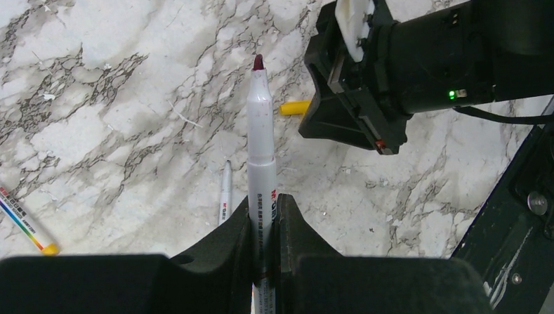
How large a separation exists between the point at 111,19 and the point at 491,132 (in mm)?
451

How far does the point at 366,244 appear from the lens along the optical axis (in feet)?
1.022

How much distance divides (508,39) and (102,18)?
1.070 feet

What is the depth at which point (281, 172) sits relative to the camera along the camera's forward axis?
0.306m

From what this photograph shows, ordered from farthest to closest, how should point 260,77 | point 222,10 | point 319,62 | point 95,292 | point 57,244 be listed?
point 222,10 → point 57,244 → point 319,62 → point 260,77 → point 95,292

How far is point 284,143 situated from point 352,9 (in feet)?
0.562

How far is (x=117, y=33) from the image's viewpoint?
11.68 inches

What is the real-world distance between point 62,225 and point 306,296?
0.955ft

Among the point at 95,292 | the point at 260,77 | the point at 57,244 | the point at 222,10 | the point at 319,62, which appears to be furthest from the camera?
the point at 222,10

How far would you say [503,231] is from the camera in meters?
0.351

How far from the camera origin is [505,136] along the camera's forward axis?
1.252 feet

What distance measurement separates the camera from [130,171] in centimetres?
27.5

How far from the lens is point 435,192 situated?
342 millimetres

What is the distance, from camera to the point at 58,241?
251mm

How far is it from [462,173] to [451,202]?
0.041m

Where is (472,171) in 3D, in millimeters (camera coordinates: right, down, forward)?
(237, 18, 360)

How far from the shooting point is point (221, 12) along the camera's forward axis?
1.069 ft

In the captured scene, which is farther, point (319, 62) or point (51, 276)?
point (319, 62)

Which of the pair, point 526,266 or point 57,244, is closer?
point 57,244

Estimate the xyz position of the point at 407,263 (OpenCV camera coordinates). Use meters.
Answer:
(0.015, 0.012, 0.033)

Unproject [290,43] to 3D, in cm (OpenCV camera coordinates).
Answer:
(1.5, -12.5, 33.7)

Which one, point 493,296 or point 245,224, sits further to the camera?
point 493,296
